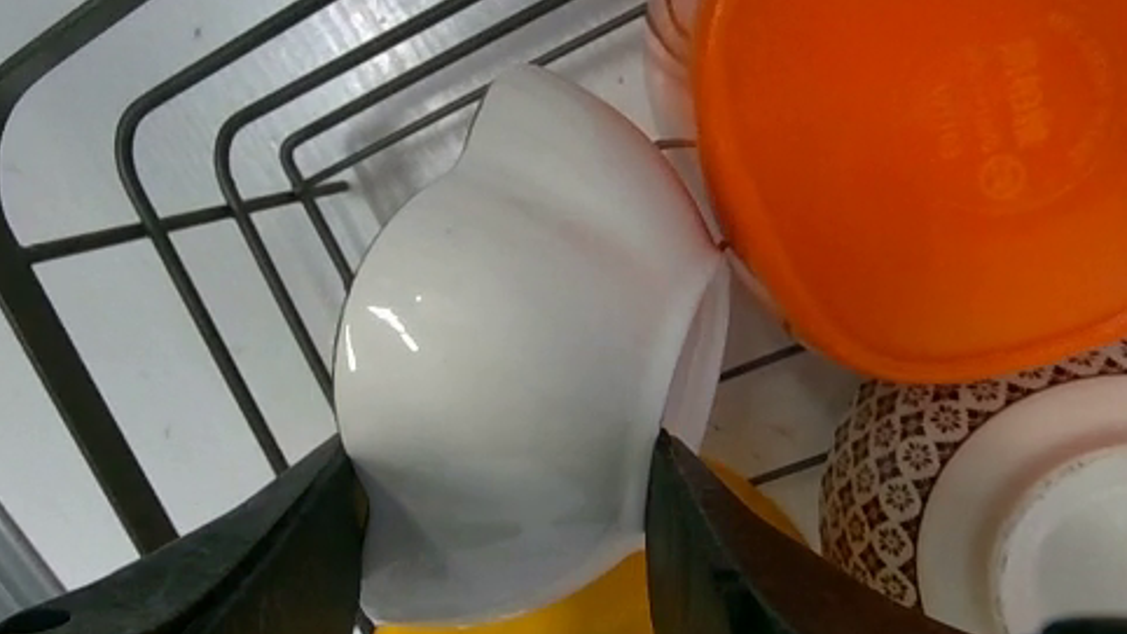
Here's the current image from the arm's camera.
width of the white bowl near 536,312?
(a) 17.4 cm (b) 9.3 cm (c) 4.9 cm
c

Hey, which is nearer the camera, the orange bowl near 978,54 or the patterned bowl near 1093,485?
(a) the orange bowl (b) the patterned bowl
a

